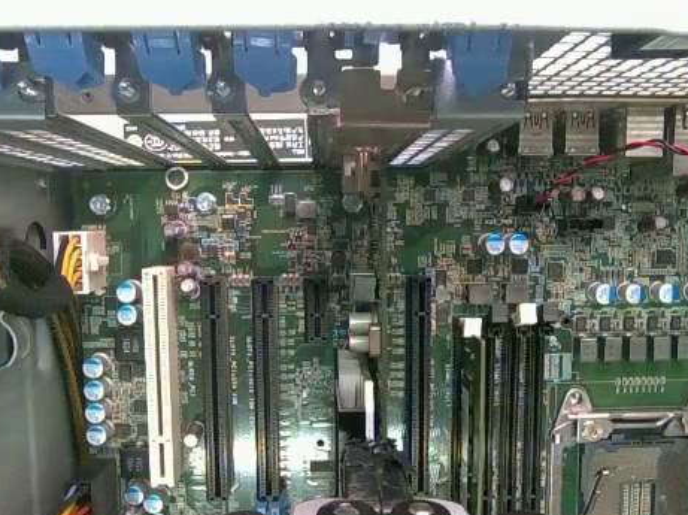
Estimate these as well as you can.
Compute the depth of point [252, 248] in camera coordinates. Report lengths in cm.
23.7

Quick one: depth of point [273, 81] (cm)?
11.9

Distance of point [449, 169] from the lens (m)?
0.238

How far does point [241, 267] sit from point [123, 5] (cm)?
15.8

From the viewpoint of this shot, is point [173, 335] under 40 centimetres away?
Yes.

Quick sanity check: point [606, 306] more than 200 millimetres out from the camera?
Yes.

